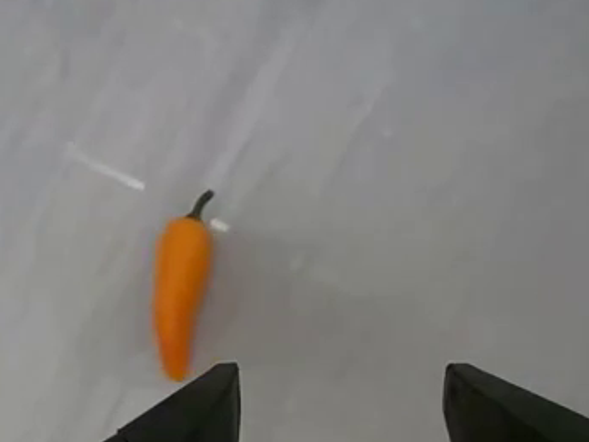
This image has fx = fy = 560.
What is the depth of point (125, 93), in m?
0.186
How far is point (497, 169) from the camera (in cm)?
20.0
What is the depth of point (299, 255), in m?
0.195
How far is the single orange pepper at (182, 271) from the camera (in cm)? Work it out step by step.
Physical size ~ 5.5 cm
Endpoints: (168, 375), (190, 213)
Size in pixels = sqrt((190 - 168)**2 + (375 - 213)**2) = 163 px
Depth = focal length * physical size / size in pixels = 560 * 5.5 / 163 = 18.9 cm
